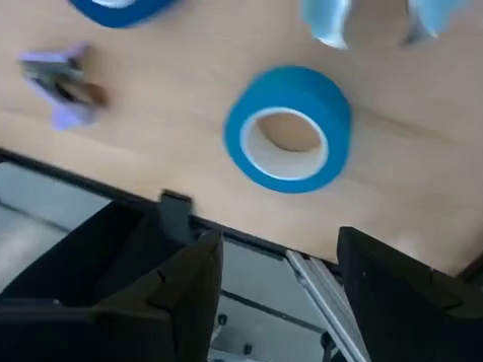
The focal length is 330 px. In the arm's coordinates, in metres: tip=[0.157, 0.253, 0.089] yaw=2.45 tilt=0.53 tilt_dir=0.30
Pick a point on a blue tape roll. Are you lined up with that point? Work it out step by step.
Blue tape roll: pixel (289, 129)
Going straight down, the gripper lands at: (314, 128)
Error right in the image ≈ -0.016 m
Error up in the image ≈ -0.022 m
Image right, in the arm's axes = (cos(yaw), sin(yaw)) = (cos(2.45), sin(2.45)) = (-0.770, 0.638)
Image up, in the arm's axes = (-sin(yaw), cos(yaw)) = (-0.638, -0.770)
Move = error right × image right + error up × image up = -0.016 × (-0.770, 0.638) + (-0.022) × (-0.638, -0.770) = (0.026, 0.007) m
Goal = tip + move = (0.157, 0.253) + (0.026, 0.007) = (0.183, 0.260) m
Length of the move = √(0.026² + 0.007²) = 0.027 m
Lined up (within 0.02 m)? 0.027 ≥ 0.02, so no
